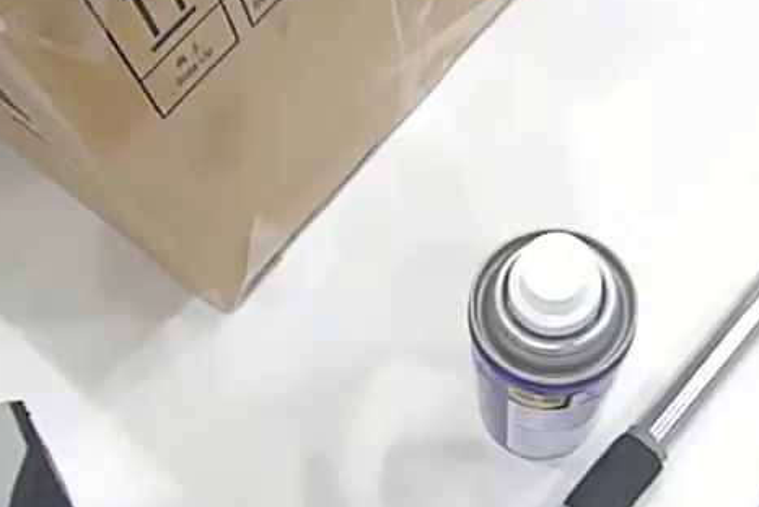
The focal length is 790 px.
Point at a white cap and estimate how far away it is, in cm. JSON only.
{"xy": [552, 281], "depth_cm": 19.0}
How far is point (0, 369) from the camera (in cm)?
31.7
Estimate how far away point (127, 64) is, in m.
0.199
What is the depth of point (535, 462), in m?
0.281
